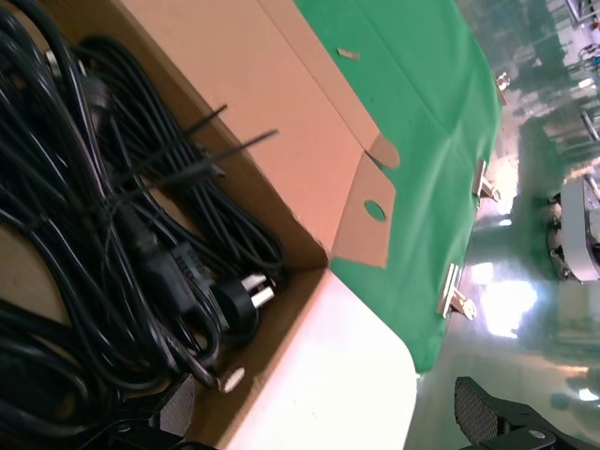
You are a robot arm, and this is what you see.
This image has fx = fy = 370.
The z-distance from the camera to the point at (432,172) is 489 millimetres.
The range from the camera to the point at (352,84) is 412 millimetres.
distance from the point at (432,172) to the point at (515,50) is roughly 4307 millimetres
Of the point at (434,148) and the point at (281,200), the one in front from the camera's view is the point at (281,200).
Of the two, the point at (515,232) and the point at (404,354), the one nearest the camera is the point at (404,354).
